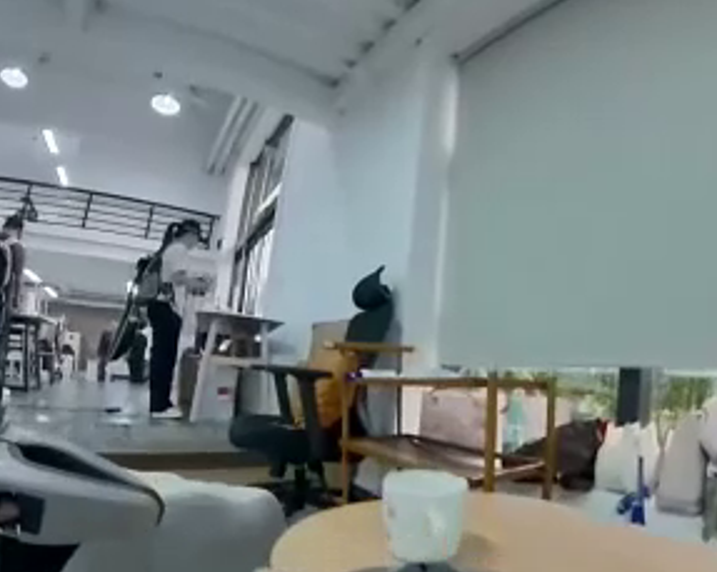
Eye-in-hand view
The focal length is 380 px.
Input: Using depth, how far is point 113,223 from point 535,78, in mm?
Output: 8384 millimeters
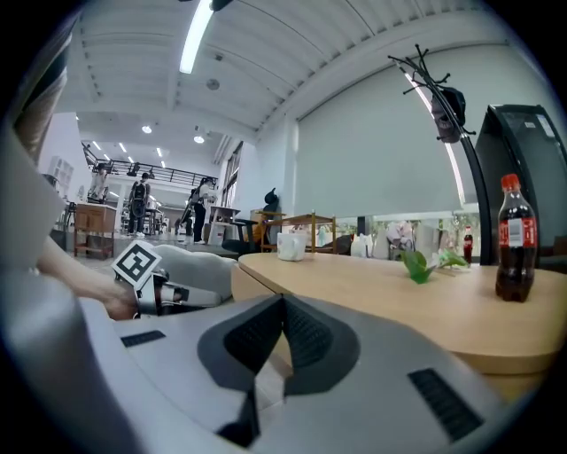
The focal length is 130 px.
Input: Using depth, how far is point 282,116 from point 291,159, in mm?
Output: 1103 millimeters
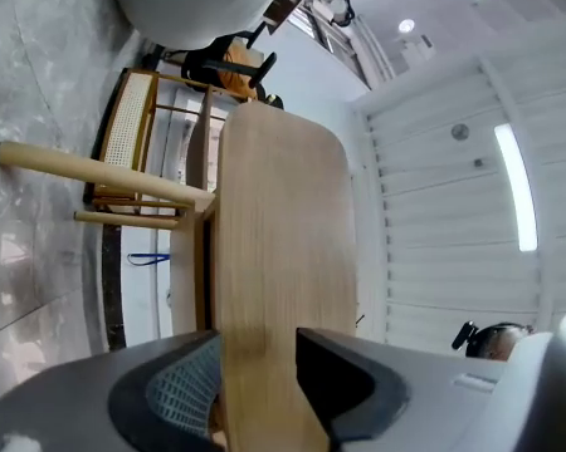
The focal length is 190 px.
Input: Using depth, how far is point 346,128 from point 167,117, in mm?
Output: 2323 millimeters
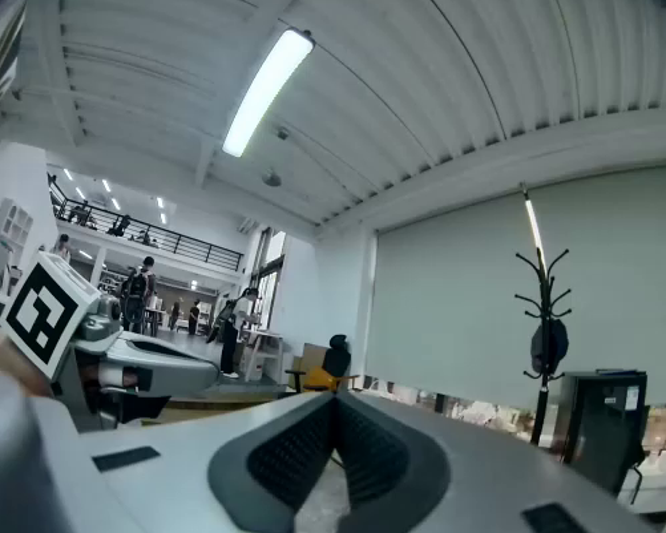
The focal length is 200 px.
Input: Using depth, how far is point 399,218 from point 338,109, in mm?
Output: 1430 millimeters
